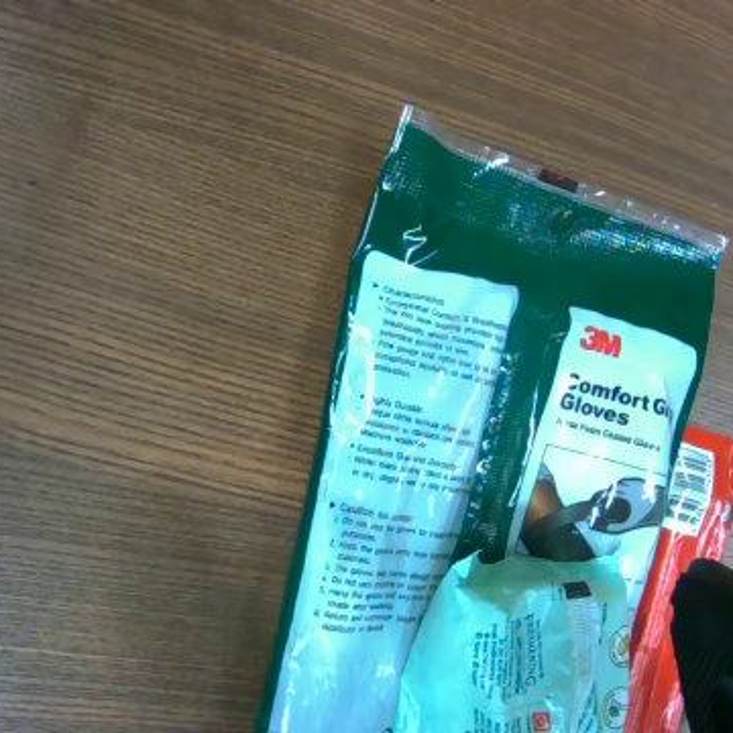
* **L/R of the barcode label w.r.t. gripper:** Right.
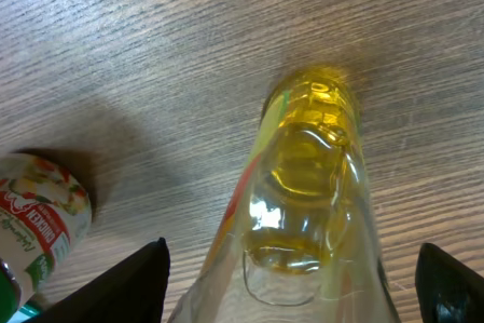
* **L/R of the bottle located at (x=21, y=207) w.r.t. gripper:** Left.
